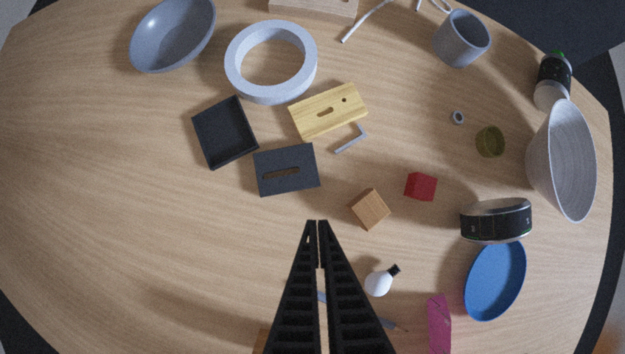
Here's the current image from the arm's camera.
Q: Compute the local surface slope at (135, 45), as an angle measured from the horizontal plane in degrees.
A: ~68 degrees
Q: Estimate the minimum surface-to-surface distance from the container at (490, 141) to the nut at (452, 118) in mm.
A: ~29 millimetres
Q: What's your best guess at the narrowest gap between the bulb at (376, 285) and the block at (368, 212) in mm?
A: ~47 millimetres
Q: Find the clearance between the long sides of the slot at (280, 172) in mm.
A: ~7 millimetres
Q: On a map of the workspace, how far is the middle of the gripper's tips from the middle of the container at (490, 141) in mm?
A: ~238 millimetres
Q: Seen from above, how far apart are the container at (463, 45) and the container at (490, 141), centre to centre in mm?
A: ~138 millimetres
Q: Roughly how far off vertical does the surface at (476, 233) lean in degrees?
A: ~17 degrees
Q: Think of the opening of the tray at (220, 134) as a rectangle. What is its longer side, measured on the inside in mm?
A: ~61 millimetres
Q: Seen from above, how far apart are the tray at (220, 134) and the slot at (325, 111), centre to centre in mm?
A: ~109 millimetres
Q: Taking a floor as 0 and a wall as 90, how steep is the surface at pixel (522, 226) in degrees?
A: ~2 degrees
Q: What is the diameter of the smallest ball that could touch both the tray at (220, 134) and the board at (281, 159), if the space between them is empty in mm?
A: ~5 millimetres
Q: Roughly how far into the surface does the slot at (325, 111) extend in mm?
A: ~7 millimetres
